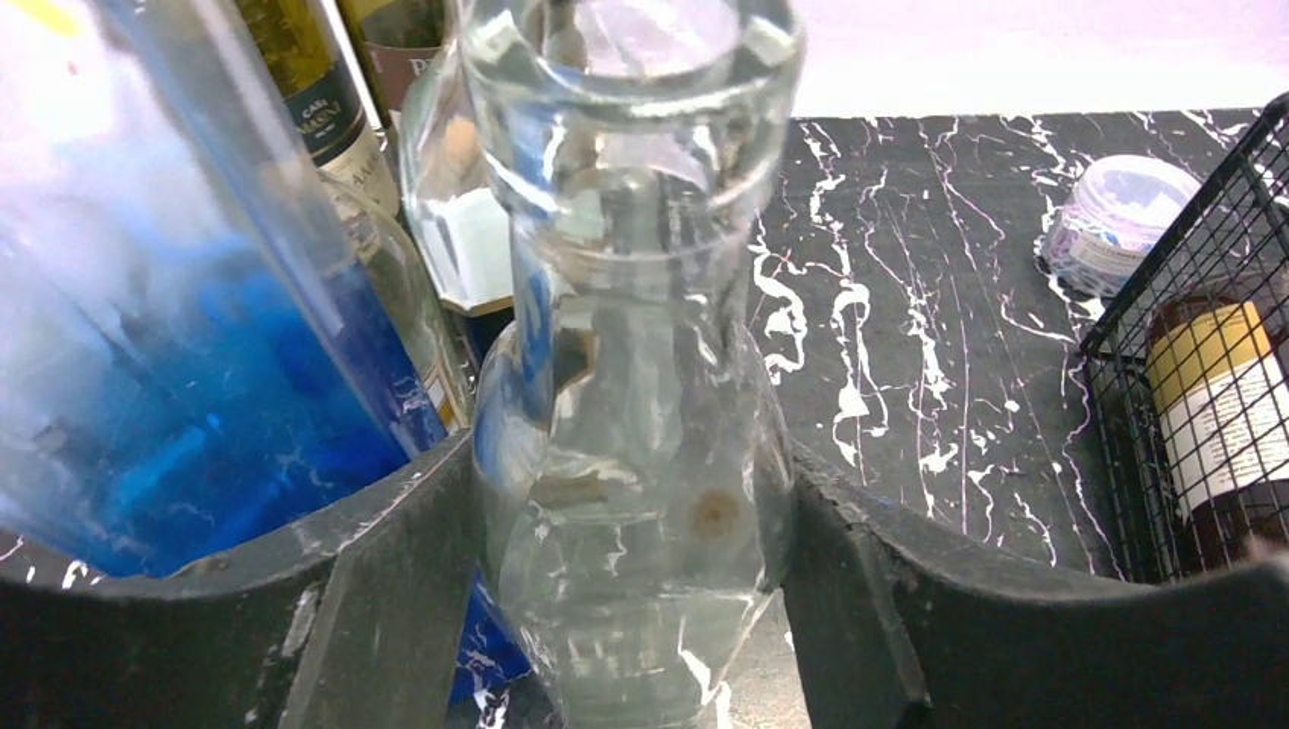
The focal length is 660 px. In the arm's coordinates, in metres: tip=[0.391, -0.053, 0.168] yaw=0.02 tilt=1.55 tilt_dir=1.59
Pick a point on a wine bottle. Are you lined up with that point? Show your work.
Wine bottle: pixel (292, 37)
Going straight down, the gripper lands at: (622, 448)
Gap right in the picture ≈ -0.127 m
Gap up in the picture ≈ 0.173 m
Picture right, in the arm's axes = (cos(yaw), sin(yaw)) = (cos(0.02), sin(0.02)) = (1.000, 0.020)
Picture up, in the arm's axes = (-sin(yaw), cos(yaw)) = (-0.020, 1.000)
Move = gap right × picture right + gap up × picture up = -0.127 × (1.000, 0.020) + 0.173 × (-0.020, 1.000) = (-0.130, 0.170) m
Target = tip + move = (0.391, -0.053) + (-0.130, 0.170) = (0.261, 0.117) m
Length of the move = √((-0.130)² + 0.170²) = 0.214 m
Lined up (within 0.02 m)? 0.214 ≥ 0.02, so no
